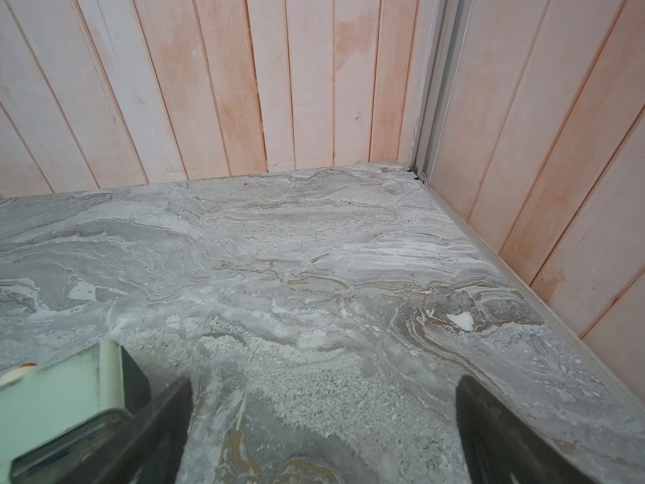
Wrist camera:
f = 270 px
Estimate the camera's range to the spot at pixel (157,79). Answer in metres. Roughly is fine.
It's roughly 0.38 metres from the lens.
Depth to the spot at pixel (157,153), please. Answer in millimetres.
I'd say 435 millimetres.
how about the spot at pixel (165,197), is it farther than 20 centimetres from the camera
Yes
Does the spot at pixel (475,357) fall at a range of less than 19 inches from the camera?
Yes
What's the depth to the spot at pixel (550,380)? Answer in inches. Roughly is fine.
8 inches, roughly.
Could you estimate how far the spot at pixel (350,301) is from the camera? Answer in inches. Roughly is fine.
10 inches from the camera.
